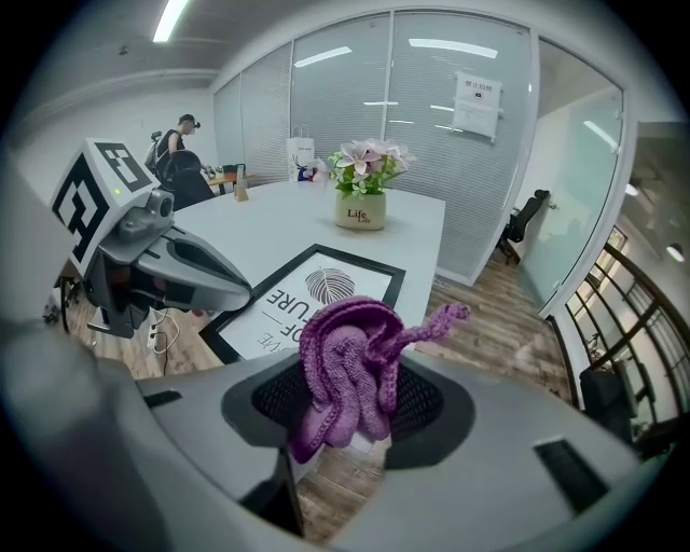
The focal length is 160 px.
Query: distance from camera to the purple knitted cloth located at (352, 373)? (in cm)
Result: 7.6 cm
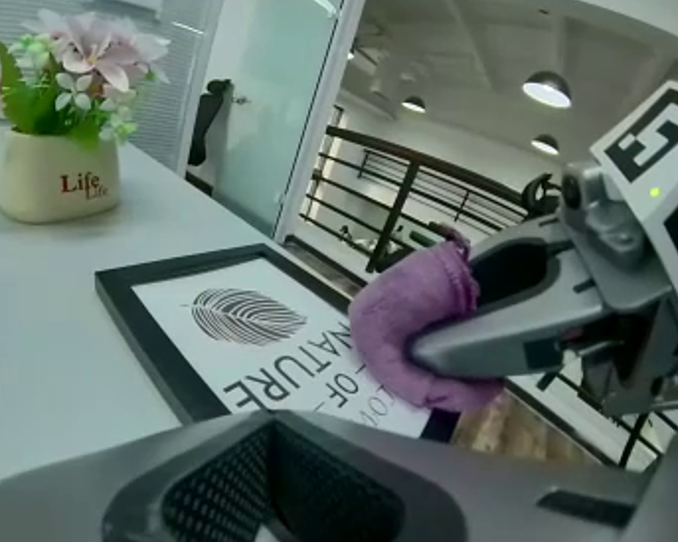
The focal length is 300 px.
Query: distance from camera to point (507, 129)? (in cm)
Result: 375.8 cm
